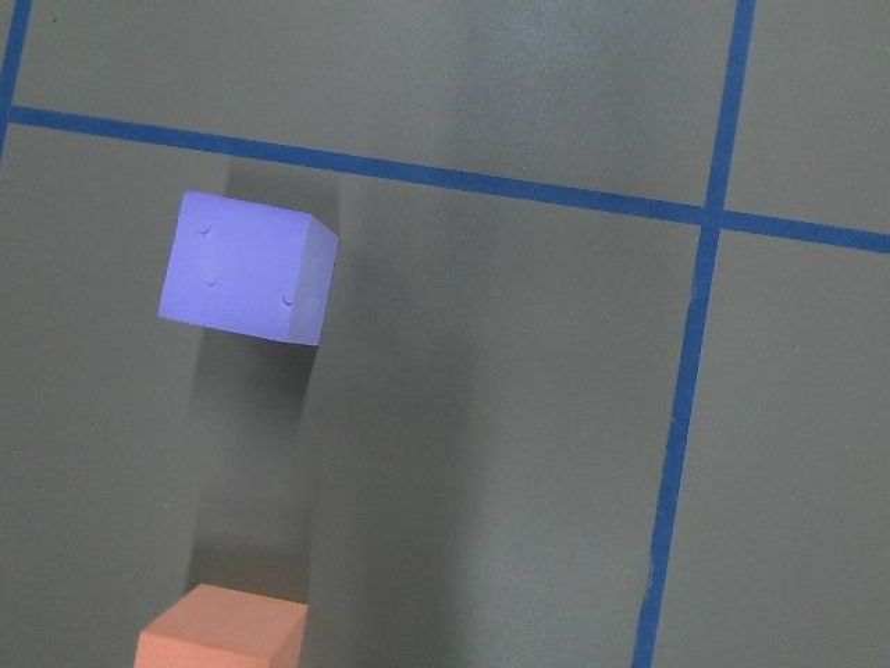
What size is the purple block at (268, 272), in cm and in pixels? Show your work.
True size ≈ 7.7 cm
Edges: (171, 253), (328, 284)
Apparent size = sqrt((328 - 171)^2 + (284 - 253)^2) = 160 px
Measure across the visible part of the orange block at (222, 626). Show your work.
True size ≈ 7.4 cm
Edges: (148, 626), (303, 626)
Apparent size = 303 - 148 = 155 px
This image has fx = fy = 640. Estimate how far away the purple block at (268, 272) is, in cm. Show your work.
Distance from the camera = focal length * true size / apparent size = 640 * 7.7 / 160 = 30.8 cm
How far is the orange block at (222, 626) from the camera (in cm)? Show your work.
Distance from the camera = focal length * true size / apparent size = 640 * 7.4 / 155 = 30.6 cm
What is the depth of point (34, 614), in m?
0.350
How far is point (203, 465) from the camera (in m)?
0.349
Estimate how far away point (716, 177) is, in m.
0.342
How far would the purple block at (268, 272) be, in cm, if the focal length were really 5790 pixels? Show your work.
Distance from the camera = focal length * true size / apparent size = 5790 * 7.7 / 160 = 278.6 cm
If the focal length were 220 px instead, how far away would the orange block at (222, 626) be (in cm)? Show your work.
Distance from the camera = focal length * true size / apparent size = 220 * 7.4 / 155 = 10.5 cm
